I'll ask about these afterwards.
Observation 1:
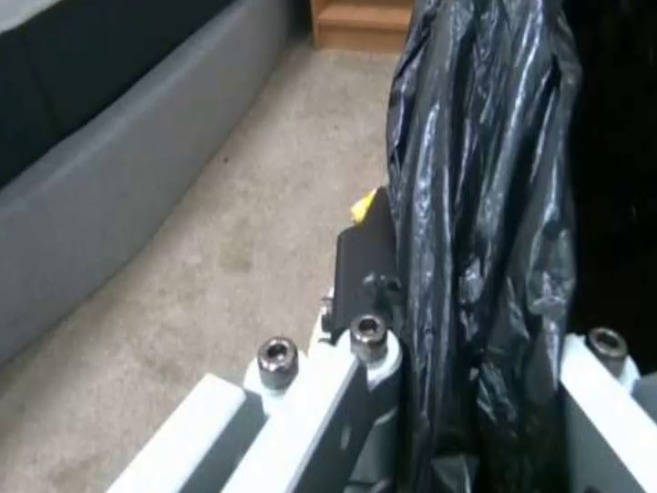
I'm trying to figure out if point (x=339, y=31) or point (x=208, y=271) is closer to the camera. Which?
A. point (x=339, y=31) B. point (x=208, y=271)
B. point (x=208, y=271)
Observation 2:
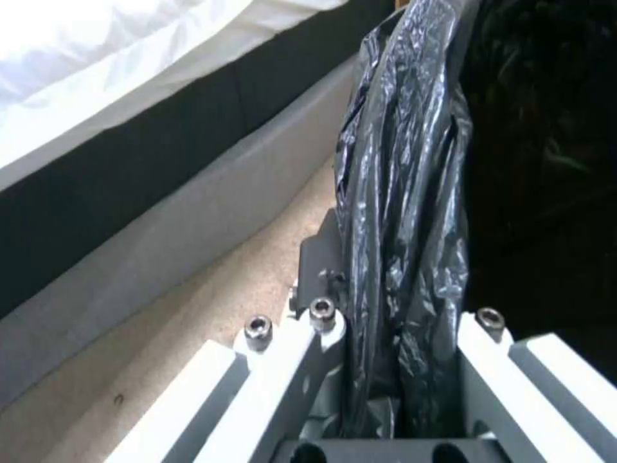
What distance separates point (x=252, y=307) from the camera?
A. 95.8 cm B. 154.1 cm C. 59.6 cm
C. 59.6 cm
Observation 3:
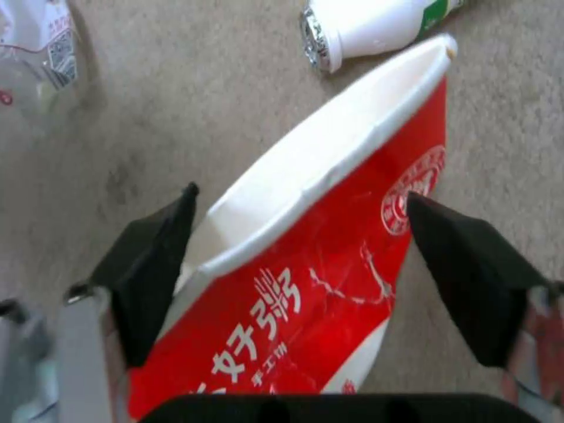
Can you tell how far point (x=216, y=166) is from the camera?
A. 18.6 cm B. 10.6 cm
A. 18.6 cm
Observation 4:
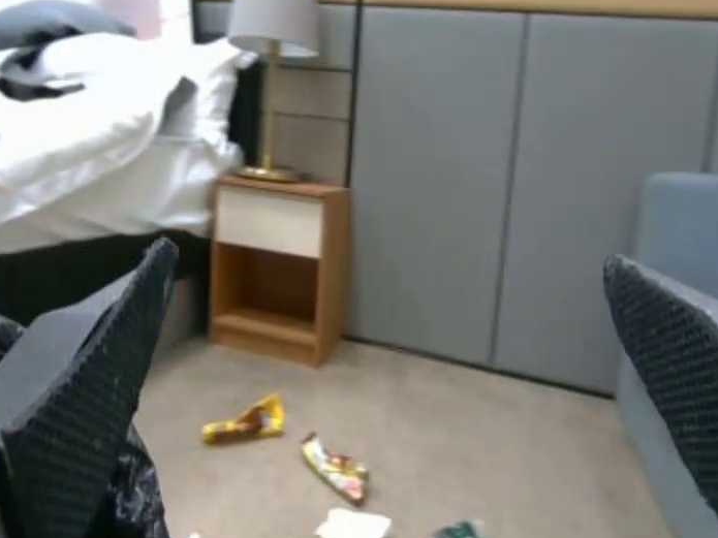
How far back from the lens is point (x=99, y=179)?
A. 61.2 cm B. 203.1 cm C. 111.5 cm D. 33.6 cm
C. 111.5 cm
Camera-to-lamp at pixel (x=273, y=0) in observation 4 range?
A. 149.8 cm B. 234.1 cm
A. 149.8 cm
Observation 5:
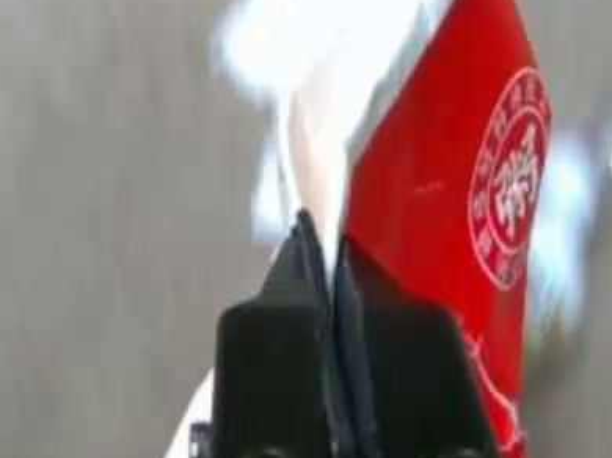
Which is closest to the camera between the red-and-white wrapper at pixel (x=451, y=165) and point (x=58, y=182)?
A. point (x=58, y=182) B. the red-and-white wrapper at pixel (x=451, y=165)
B. the red-and-white wrapper at pixel (x=451, y=165)
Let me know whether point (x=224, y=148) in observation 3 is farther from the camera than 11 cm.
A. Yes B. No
A. Yes
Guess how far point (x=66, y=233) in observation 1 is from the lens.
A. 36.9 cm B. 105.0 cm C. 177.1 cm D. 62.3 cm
D. 62.3 cm
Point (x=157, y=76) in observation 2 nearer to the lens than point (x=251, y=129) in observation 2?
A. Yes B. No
A. Yes
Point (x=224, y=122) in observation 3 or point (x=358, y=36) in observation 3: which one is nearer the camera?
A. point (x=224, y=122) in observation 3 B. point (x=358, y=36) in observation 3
B. point (x=358, y=36) in observation 3
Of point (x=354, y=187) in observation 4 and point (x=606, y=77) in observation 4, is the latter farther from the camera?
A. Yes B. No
B. No
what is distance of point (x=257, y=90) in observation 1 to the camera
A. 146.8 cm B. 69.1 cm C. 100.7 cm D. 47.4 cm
C. 100.7 cm
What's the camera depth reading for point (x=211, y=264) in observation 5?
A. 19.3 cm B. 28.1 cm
B. 28.1 cm
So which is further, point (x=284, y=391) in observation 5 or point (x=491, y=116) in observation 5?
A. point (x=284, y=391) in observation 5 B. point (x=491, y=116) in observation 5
B. point (x=491, y=116) in observation 5
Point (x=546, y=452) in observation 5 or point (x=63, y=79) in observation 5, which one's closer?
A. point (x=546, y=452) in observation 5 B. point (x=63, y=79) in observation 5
A. point (x=546, y=452) in observation 5
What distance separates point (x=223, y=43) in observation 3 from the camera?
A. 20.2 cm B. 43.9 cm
A. 20.2 cm
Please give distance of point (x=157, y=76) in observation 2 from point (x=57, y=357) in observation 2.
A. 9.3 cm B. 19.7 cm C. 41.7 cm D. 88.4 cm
C. 41.7 cm
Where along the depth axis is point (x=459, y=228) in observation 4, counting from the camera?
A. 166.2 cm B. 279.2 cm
A. 166.2 cm
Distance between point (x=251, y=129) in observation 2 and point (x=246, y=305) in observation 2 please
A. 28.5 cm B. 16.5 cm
A. 28.5 cm
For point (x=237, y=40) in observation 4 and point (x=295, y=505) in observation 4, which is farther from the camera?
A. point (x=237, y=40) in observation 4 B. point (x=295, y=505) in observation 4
A. point (x=237, y=40) in observation 4
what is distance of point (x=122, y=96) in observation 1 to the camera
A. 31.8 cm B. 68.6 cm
B. 68.6 cm
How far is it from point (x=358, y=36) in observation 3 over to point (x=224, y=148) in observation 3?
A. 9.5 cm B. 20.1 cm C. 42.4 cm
A. 9.5 cm
